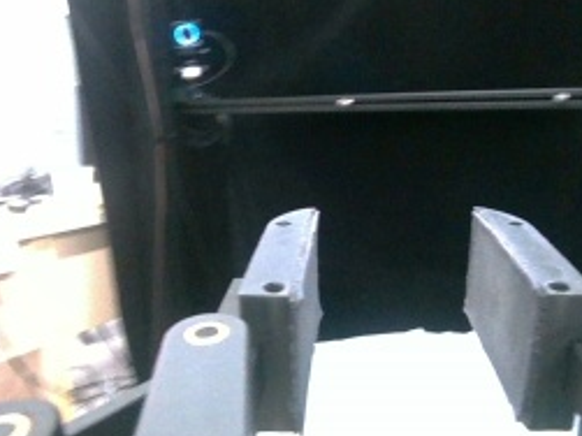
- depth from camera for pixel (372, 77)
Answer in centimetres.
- 122.5 centimetres.
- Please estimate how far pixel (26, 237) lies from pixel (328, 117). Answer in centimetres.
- 96.2 centimetres.
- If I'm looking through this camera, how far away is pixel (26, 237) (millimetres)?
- 1567 millimetres.
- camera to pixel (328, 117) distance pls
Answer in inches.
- 52.4 inches.
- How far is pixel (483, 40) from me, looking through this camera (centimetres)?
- 104.8 centimetres.
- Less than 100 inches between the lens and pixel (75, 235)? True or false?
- True.
